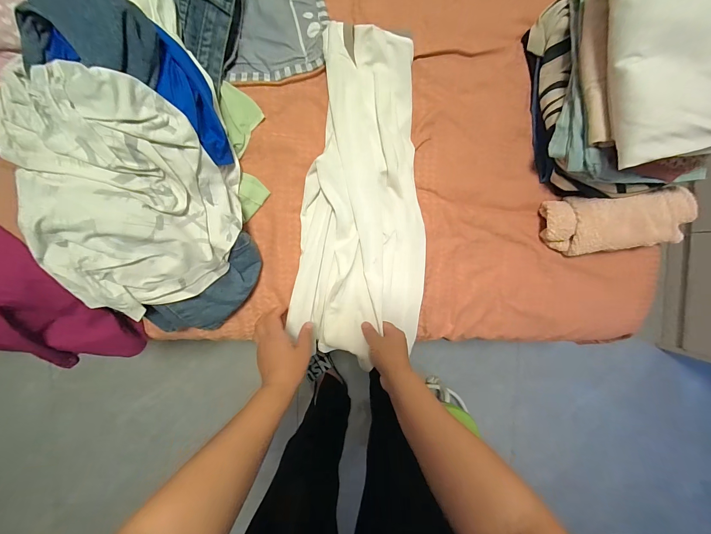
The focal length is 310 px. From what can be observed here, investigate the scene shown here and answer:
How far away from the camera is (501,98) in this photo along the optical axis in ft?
1.908

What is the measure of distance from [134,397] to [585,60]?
1469 mm

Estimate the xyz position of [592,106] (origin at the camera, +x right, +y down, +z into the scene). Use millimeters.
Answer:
(351, -237, 457)

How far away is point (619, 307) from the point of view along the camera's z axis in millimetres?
644

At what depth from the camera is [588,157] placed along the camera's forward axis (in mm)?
480

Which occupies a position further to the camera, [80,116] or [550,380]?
[550,380]

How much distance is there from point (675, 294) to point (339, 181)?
1479 millimetres

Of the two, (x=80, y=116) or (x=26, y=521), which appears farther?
(x=26, y=521)

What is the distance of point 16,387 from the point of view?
1083mm

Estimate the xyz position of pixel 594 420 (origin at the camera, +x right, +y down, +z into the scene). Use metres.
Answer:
(1.007, 0.646, 1.298)

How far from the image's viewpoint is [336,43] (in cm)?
50.6

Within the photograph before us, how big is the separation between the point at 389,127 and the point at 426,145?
0.278 ft

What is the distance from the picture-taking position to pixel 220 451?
0.319 m

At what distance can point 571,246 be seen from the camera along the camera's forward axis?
55.5 cm

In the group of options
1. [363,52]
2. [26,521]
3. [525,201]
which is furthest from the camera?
[26,521]

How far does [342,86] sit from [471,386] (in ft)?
3.651

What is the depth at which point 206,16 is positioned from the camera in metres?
0.460

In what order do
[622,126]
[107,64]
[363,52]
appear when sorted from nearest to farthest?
[107,64]
[622,126]
[363,52]

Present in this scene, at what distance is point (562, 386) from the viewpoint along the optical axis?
50.85 inches

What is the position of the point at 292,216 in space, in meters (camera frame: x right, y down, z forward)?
(-0.110, -0.087, 0.539)

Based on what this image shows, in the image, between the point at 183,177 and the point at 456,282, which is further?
the point at 456,282

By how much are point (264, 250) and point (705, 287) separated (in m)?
1.487

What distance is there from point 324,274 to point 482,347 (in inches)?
34.80
